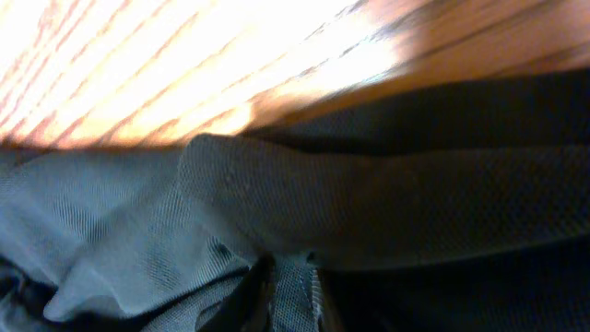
Prompt: Nudging the wood grain at (132,73) so it sits further from the image's vertical centre line means moving it which way, right or left?
1: right 2: left
Response: 2

Prompt: Pulling the wood grain at (132,73) toward the side edge of the photo it's closest to: right or left?
1: right 2: left
Response: 2

